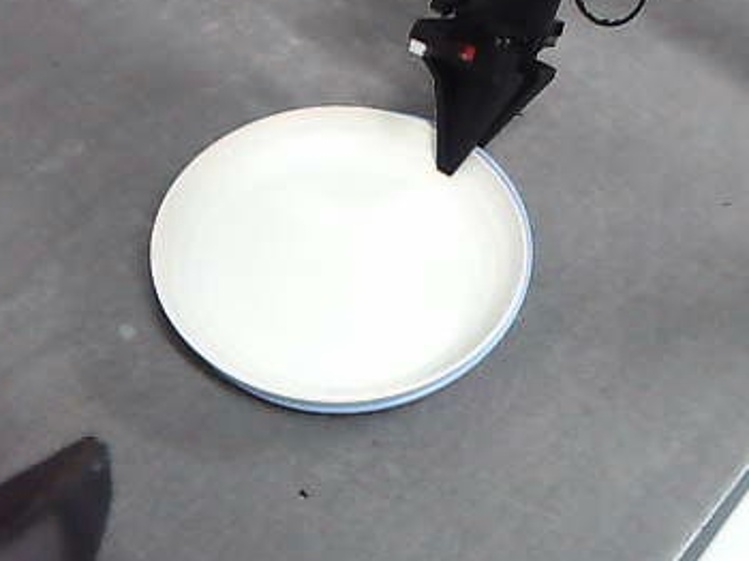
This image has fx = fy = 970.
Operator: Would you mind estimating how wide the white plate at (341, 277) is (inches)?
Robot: 8.4in.
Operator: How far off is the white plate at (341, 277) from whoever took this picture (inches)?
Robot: 21.8in.
